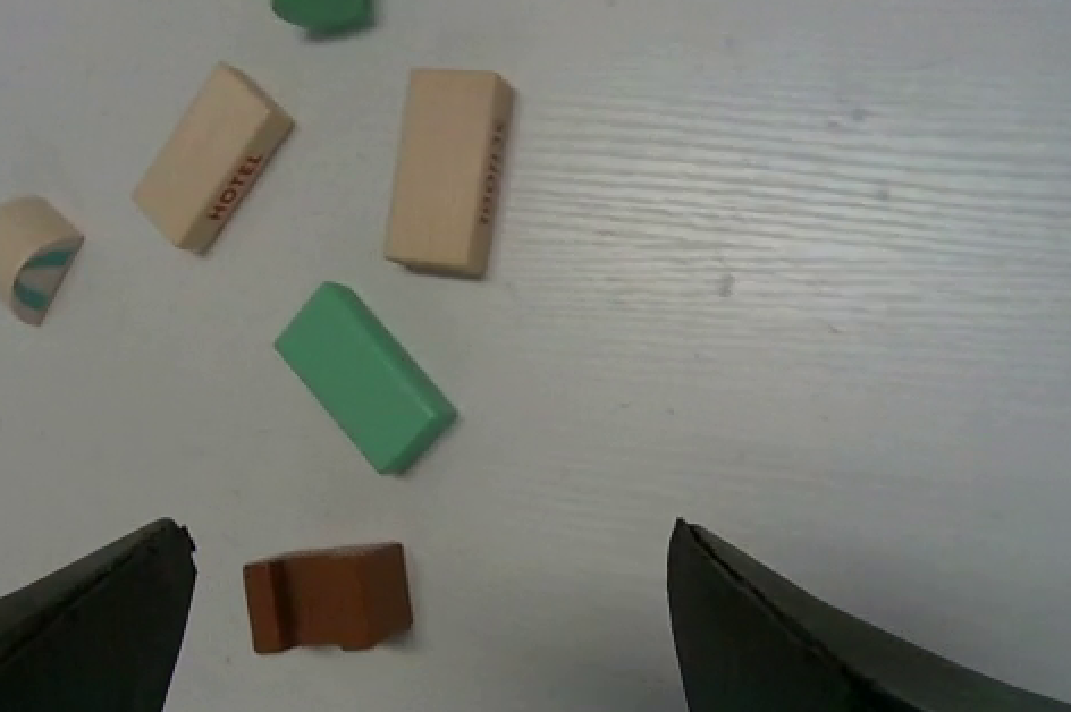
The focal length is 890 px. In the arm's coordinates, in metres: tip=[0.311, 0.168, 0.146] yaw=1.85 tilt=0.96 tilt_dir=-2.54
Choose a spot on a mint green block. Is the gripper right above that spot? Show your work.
Mint green block: at (341, 352)
Going straight down, the gripper lands at: (623, 503)
Error right in the image ≈ -0.087 m
Error up in the image ≈ 0.047 m
Image right, in the arm's axes = (cos(yaw), sin(yaw)) = (cos(1.85), sin(1.85)) = (-0.276, 0.961)
Image up, in the arm's axes = (-sin(yaw), cos(yaw)) = (-0.961, -0.276)
Move = error right × image right + error up × image up = -0.087 × (-0.276, 0.961) + 0.047 × (-0.961, -0.276) = (-0.021, -0.097) m
Goal = tip + move = (0.311, 0.168) + (-0.021, -0.097) = (0.290, 0.071) m
Length of the move = √((-0.021)² + (-0.097)²) = 0.099 m
Lined up (within 0.02 m)? 0.099 ≥ 0.02, so no
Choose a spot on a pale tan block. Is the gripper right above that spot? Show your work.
Pale tan block: at (230, 132)
Going straight down, the gripper lands at: (623, 503)
Error right in the image ≈ -0.129 m
Error up in the image ≈ 0.122 m
Image right, in the arm's axes = (cos(yaw), sin(yaw)) = (cos(1.85), sin(1.85)) = (-0.276, 0.961)
Image up, in the arm's axes = (-sin(yaw), cos(yaw)) = (-0.961, -0.276)
Move = error right × image right + error up × image up = -0.129 × (-0.276, 0.961) + 0.122 × (-0.961, -0.276) = (-0.082, -0.158) m
Goal = tip + move = (0.311, 0.168) + (-0.082, -0.158) = (0.229, 0.010) m
Length of the move = √((-0.082)² + (-0.158)²) = 0.178 m
Lined up (within 0.02 m)? 0.178 ≥ 0.02, so no
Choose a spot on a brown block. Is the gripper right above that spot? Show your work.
Brown block: at (341, 597)
Going straight down, the gripper lands at: (623, 503)
Error right in the image ≈ -0.082 m
Error up in the image ≈ -0.031 m
Image right, in the arm's axes = (cos(yaw), sin(yaw)) = (cos(1.85), sin(1.85)) = (-0.276, 0.961)
Image up, in the arm's axes = (-sin(yaw), cos(yaw)) = (-0.961, -0.276)
Move = error right × image right + error up × image up = -0.082 × (-0.276, 0.961) + (-0.031) × (-0.961, -0.276) = (0.052, -0.070) m
Goal = tip + move = (0.311, 0.168) + (0.052, -0.070) = (0.363, 0.098) m
Length of the move = √(0.052² + (-0.070)²) = 0.087 m
Lined up (within 0.02 m)? 0.087 ≥ 0.02, so no
